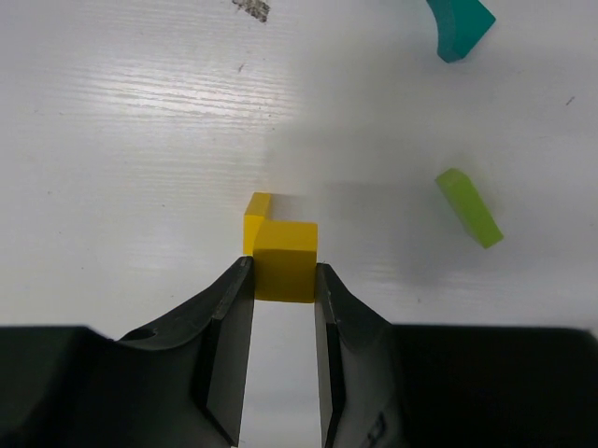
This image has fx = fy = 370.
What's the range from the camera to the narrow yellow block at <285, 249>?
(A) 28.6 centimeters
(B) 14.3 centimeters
(B) 14.3 centimeters
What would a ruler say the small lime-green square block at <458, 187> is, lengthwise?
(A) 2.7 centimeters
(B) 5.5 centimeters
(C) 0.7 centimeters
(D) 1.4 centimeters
(B) 5.5 centimeters
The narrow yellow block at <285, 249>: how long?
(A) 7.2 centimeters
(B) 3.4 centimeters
(B) 3.4 centimeters
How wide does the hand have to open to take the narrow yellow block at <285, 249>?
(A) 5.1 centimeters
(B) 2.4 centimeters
(B) 2.4 centimeters
